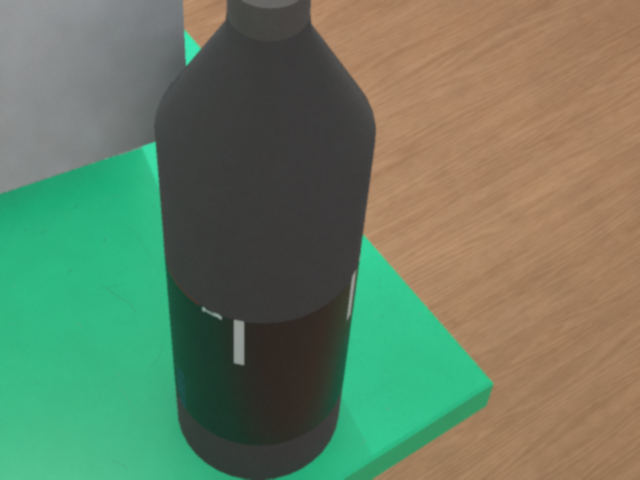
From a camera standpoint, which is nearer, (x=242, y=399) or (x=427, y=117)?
(x=242, y=399)

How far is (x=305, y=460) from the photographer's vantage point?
2.211ft

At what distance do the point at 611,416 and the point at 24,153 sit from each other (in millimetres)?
1214

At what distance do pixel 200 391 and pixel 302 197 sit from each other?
0.546ft

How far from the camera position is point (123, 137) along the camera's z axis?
550mm

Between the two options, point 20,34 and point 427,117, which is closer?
point 20,34

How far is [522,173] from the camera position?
6.013 feet

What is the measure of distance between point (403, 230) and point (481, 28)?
1.364ft

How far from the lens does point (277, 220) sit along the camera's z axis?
0.490 metres

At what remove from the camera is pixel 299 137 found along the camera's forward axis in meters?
0.475

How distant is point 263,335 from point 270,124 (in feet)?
0.395

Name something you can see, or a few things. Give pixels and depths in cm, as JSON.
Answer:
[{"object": "bottle", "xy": [262, 236], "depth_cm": 49.7}]

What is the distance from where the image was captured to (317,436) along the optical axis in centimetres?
66.1

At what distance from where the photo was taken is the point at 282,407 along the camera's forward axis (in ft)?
2.011

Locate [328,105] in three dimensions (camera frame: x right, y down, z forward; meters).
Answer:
(0.003, -0.050, 0.479)

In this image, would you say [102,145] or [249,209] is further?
[102,145]

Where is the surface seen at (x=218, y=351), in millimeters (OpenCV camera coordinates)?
(-45, 50, 575)

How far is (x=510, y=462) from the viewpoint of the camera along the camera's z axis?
1.567 meters
